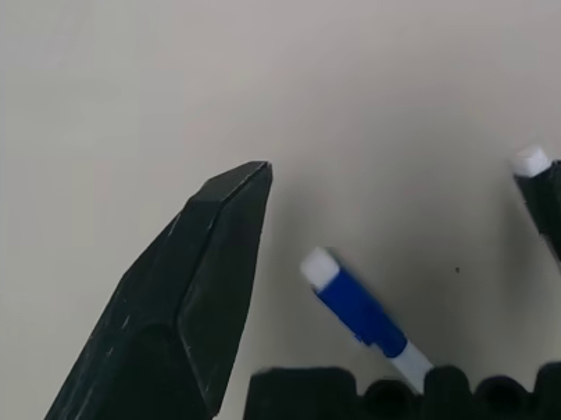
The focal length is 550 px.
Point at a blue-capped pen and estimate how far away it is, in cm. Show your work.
Location: (340, 291)
Edges: (354, 333), (382, 308)
Apparent size = sqrt((382 - 354)^2 + (333 - 308)^2) = 38 px
Physical size: about 1.2 cm
Depth = focal length * physical size / apparent size = 550 * 1.2 / 38 = 17.4 cm
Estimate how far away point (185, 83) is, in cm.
16.4
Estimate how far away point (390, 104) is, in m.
0.180
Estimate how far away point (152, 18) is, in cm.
16.2
